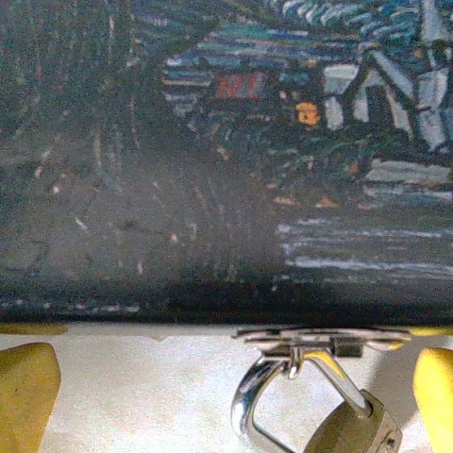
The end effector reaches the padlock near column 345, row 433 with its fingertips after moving 27 mm right, 14 mm down and 9 mm back.
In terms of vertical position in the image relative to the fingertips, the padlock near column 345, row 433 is further down.
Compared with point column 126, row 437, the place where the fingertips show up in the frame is higher.
